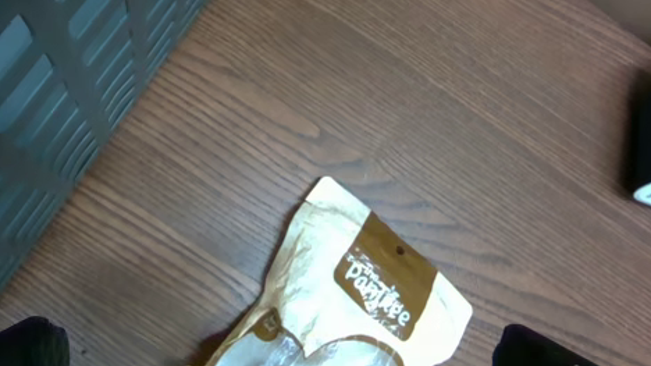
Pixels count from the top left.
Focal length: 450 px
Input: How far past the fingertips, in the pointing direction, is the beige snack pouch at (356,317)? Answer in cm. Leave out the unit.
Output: 15.6
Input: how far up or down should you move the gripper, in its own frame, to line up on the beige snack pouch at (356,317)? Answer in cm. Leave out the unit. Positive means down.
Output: 13.6
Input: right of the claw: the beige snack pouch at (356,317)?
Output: yep
